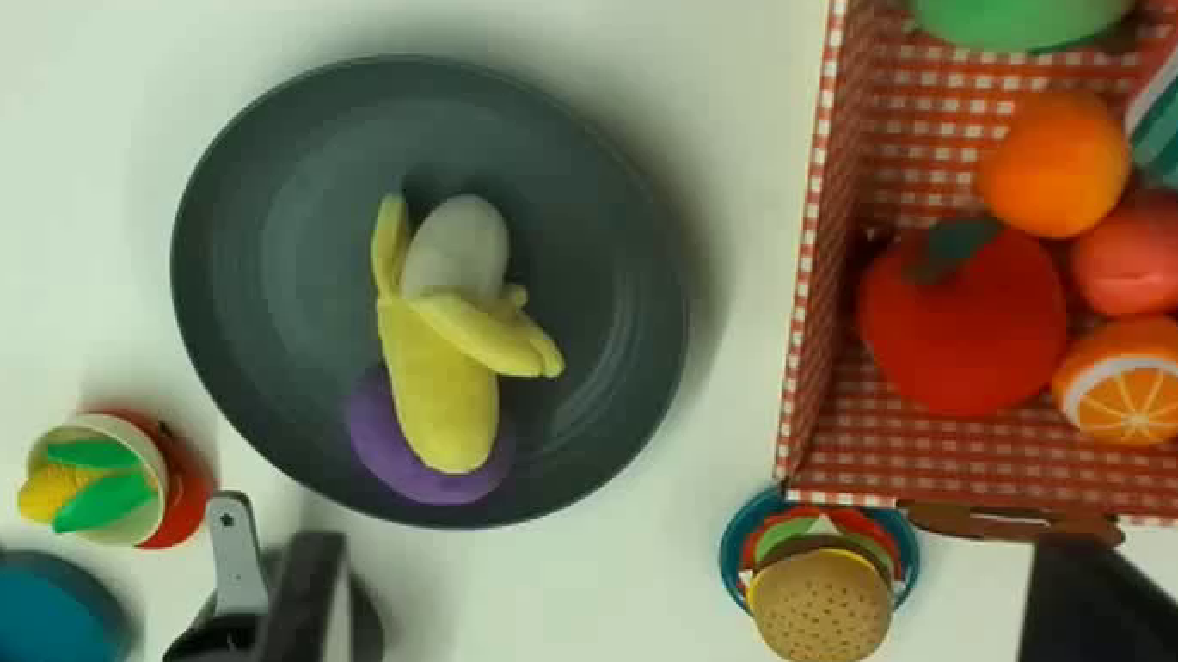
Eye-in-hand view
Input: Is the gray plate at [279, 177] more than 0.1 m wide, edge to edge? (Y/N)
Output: Y
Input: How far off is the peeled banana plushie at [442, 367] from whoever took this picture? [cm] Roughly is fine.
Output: about 56 cm
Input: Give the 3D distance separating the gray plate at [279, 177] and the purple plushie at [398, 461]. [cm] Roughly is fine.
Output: about 15 cm
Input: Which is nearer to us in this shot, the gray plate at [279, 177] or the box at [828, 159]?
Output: the box
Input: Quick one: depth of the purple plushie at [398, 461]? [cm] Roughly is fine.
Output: about 61 cm
